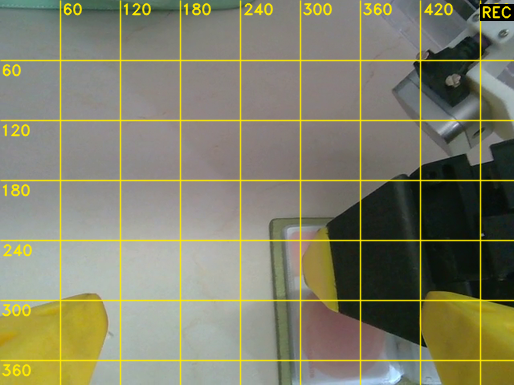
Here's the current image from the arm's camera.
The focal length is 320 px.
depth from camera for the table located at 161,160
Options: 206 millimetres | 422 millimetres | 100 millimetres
206 millimetres
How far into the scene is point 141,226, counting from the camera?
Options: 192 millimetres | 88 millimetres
192 millimetres
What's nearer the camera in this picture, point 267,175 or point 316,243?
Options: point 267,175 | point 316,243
point 316,243
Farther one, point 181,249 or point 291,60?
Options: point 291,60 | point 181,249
point 291,60
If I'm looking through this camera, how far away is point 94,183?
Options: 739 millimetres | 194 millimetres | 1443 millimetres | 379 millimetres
194 millimetres
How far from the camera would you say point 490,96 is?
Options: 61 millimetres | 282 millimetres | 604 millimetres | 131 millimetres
131 millimetres
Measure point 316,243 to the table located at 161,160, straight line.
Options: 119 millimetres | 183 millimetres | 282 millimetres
119 millimetres
